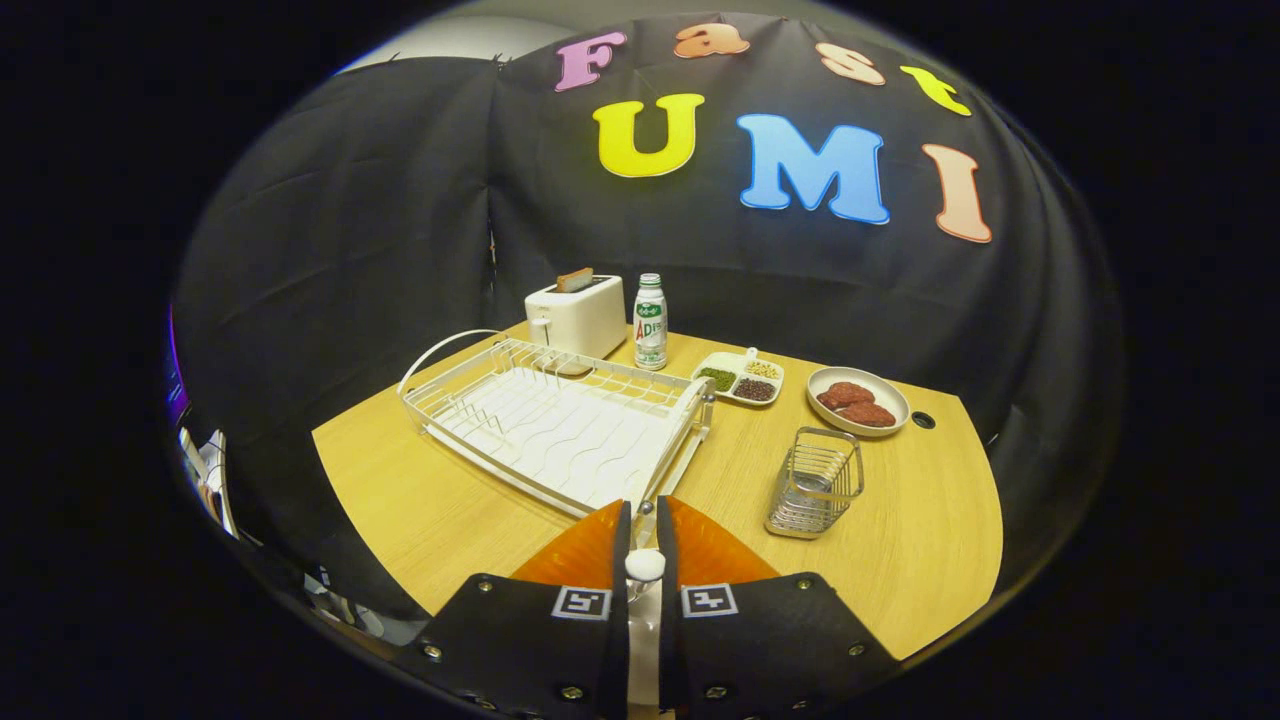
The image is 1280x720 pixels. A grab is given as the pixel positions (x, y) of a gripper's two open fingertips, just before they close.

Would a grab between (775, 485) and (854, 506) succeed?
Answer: Yes

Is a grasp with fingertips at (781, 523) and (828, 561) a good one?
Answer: No

